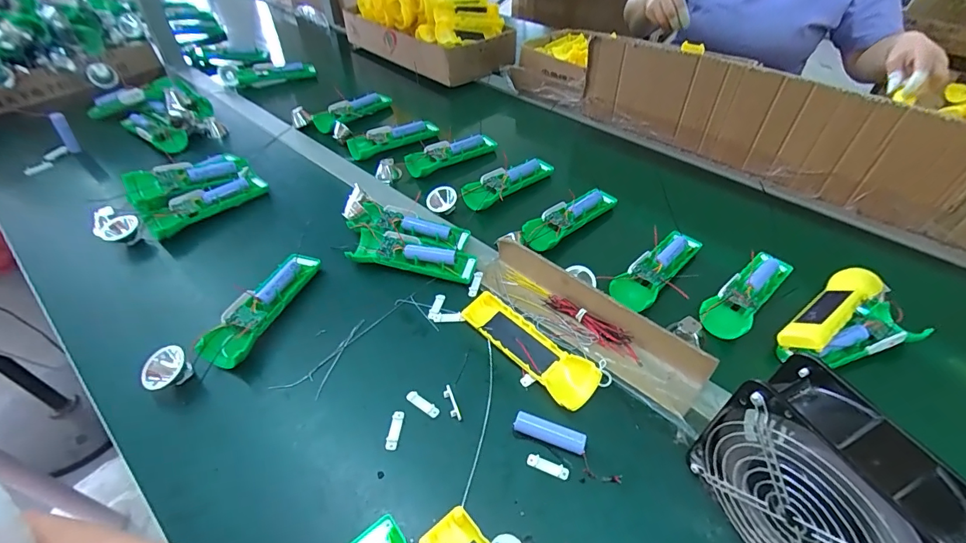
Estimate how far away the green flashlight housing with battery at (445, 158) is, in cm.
75.7
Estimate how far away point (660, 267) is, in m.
0.55
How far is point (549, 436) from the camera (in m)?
0.41
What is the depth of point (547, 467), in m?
0.40
